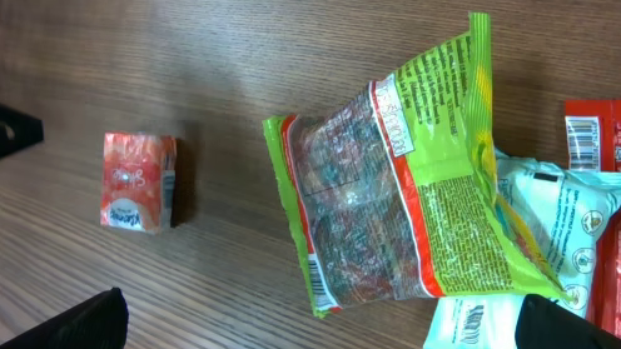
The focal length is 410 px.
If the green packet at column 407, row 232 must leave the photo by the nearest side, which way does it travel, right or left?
right
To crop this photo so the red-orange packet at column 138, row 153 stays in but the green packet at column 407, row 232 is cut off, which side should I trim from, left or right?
right
